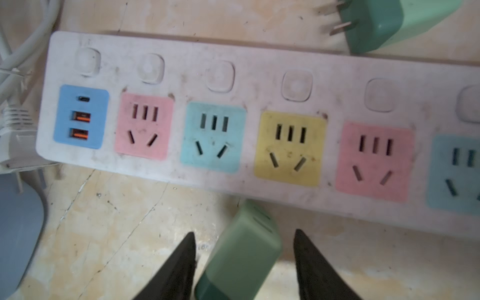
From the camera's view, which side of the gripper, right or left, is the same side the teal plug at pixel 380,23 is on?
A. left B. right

B. right

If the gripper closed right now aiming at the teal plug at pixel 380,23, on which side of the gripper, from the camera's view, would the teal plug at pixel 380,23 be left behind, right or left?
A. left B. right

B. right

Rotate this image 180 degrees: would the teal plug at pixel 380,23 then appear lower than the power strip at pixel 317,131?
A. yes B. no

A. yes

